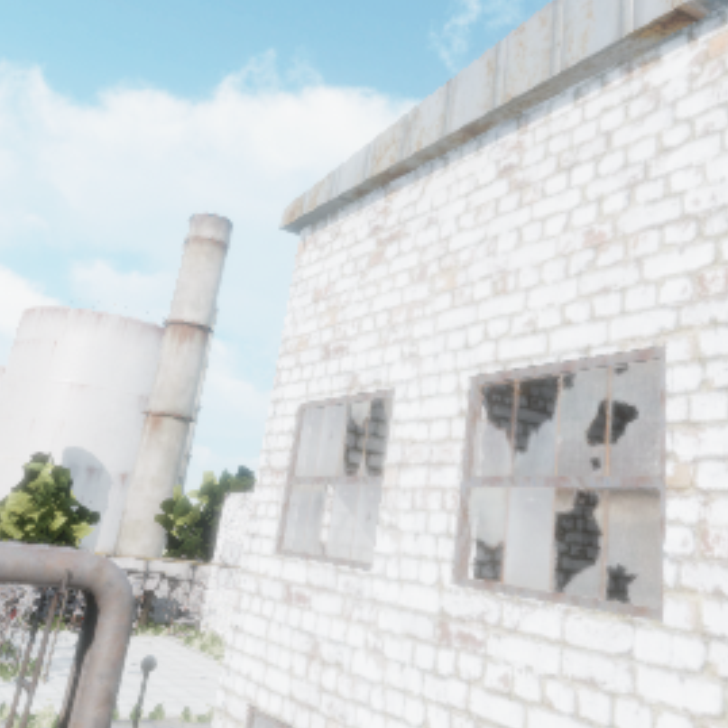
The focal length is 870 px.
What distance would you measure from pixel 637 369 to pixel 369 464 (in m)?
6.79

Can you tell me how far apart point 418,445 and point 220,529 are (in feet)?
160

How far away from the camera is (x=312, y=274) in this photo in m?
14.4

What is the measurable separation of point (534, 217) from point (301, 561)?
5.90 m

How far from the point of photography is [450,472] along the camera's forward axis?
387 inches

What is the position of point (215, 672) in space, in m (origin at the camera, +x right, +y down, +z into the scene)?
(-6.38, 13.11, 43.17)

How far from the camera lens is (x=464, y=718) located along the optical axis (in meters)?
8.92

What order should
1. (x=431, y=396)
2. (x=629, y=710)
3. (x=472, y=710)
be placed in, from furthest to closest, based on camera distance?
(x=431, y=396), (x=472, y=710), (x=629, y=710)

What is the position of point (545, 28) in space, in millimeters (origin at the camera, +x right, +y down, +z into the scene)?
(2086, -3843, 9247)

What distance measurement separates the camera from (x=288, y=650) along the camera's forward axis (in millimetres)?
12363

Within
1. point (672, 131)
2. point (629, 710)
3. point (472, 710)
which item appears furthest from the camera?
point (472, 710)

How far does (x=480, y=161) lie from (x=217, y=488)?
183ft

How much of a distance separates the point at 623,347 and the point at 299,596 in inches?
251

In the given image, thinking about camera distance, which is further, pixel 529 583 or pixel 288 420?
pixel 529 583

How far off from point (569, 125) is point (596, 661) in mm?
5161

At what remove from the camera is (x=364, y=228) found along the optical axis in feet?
42.8

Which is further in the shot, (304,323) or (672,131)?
(304,323)

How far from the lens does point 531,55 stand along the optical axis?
30.8 feet

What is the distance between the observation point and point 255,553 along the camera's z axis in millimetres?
13946

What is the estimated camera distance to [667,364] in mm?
7304

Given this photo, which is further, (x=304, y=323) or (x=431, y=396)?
(x=304, y=323)

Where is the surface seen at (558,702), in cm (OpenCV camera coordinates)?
(166, 270, 785)

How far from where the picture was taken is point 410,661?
9.87 meters
